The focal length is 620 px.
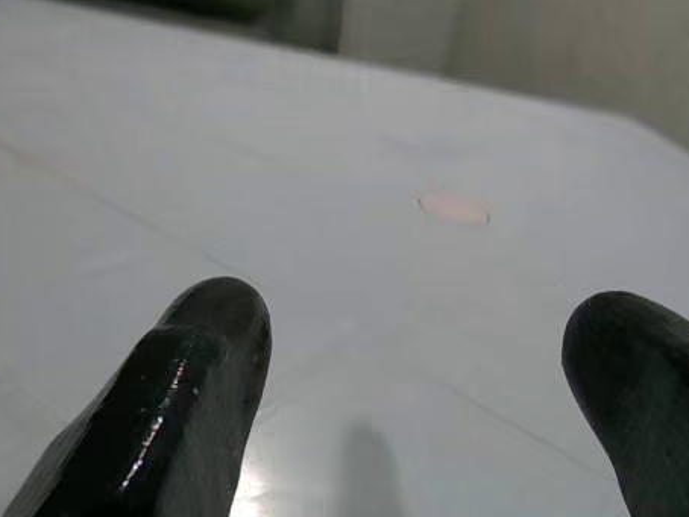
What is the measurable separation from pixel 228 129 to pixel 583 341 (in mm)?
456

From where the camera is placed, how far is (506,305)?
34.7 cm

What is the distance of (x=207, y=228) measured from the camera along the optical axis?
366 mm

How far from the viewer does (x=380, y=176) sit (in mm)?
477

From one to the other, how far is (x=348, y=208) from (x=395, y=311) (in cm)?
11.7

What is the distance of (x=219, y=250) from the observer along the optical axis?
34.7cm

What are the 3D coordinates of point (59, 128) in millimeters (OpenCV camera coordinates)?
(-203, -93, 454)

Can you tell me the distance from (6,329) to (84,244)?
7.6cm

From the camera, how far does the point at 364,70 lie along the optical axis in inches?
37.12

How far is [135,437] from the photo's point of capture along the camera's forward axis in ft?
0.20

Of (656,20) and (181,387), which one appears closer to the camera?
(181,387)

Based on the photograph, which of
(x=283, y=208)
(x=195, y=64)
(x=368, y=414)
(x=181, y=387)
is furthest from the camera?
(x=195, y=64)

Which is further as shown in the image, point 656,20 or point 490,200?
point 656,20

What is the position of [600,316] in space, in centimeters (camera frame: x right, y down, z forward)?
(3.9, 0.9, 9.3)

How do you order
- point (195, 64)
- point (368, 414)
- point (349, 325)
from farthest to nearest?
point (195, 64) → point (349, 325) → point (368, 414)

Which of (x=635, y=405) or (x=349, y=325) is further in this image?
(x=349, y=325)

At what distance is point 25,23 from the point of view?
2.921 feet

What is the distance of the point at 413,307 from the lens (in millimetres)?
331

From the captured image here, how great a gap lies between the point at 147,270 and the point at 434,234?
0.604 feet

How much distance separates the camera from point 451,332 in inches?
12.41

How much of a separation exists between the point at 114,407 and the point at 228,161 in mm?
403

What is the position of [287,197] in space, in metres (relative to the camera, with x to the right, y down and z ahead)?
(-0.038, -0.040, 0.419)

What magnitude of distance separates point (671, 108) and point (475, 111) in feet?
1.03
